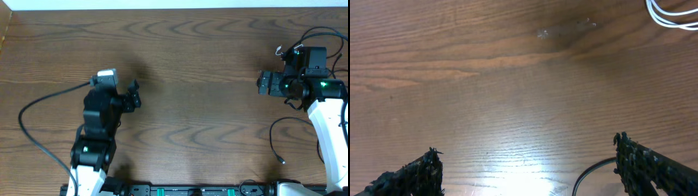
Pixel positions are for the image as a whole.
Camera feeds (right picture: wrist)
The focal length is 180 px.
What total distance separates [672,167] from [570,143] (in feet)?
0.647

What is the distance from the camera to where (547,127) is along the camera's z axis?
0.847 ft

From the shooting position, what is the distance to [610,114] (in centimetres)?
24.6

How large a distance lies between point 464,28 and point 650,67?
0.277 m

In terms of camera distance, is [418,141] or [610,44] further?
[418,141]

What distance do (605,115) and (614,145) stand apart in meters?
0.043

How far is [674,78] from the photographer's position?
23.4cm

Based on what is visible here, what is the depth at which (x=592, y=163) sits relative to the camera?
24.9 centimetres

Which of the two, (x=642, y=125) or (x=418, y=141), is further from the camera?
(x=418, y=141)

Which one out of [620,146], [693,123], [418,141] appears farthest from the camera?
[418,141]

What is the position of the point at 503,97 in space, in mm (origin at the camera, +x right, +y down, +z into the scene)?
(-28, 1, 268)

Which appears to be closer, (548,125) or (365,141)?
(548,125)

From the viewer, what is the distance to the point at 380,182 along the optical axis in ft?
0.210

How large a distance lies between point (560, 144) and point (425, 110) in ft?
0.720

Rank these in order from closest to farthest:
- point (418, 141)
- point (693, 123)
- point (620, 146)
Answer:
point (620, 146) < point (693, 123) < point (418, 141)

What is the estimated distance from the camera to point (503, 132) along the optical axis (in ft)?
0.878

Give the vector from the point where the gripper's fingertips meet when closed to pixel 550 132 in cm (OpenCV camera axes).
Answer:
(4.1, 1.7, 16.3)

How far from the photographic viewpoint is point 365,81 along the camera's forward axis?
30.3 cm

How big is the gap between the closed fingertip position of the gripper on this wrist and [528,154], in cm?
17.5

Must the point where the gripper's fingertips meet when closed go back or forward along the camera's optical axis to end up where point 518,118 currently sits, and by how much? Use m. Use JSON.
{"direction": "forward", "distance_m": 0.170}

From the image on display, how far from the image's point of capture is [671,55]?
23.4 cm

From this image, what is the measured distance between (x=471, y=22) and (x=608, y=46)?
0.680 feet

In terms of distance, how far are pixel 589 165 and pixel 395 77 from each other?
13.37 inches

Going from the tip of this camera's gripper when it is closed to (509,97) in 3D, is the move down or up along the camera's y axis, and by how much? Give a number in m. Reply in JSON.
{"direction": "up", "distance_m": 0.034}

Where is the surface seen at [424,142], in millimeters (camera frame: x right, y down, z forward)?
(-160, 74, 287)

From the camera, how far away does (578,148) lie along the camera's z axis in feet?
0.827

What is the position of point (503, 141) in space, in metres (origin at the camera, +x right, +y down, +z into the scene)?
(-0.028, 0.067, 0.268)
